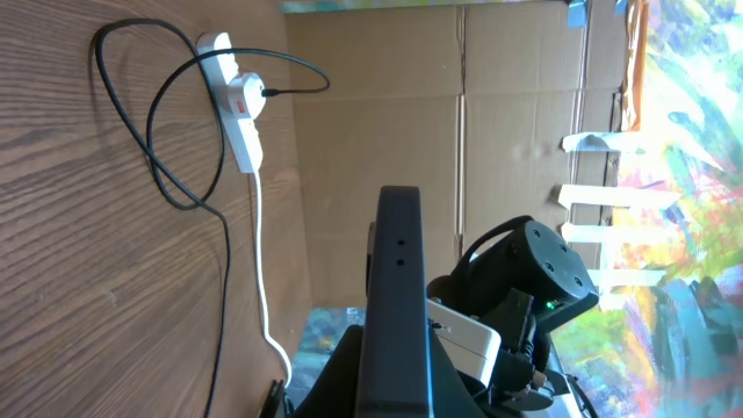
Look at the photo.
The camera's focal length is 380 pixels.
How would the gripper need to translate, in its own coordinates, for its tips to touch the phone at 398,289? Measure in mm. Right by 7 mm / up by 18 mm / back by 2 mm.
